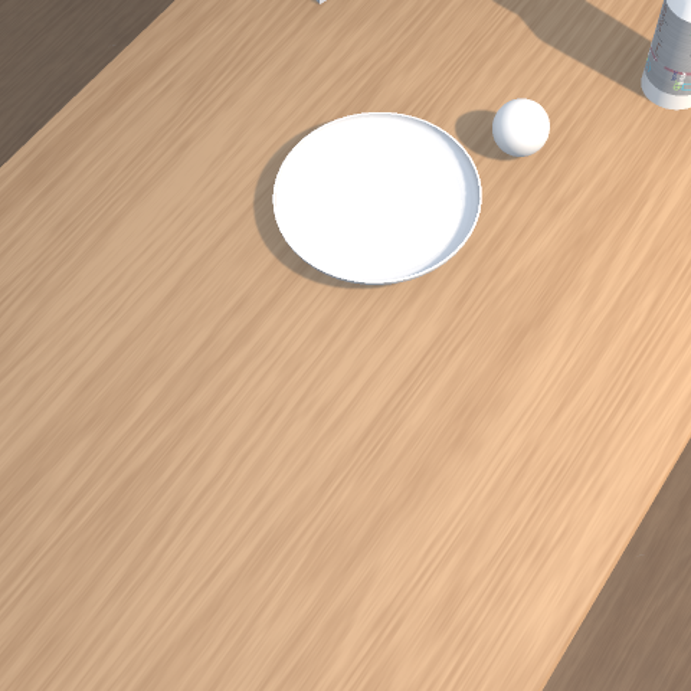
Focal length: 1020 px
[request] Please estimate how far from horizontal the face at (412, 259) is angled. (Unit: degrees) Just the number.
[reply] 2
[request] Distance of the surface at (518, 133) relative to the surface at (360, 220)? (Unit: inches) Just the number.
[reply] 5
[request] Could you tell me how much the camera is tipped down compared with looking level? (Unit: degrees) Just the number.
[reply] 62
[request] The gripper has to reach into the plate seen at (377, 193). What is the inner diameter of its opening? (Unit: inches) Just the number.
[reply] 6
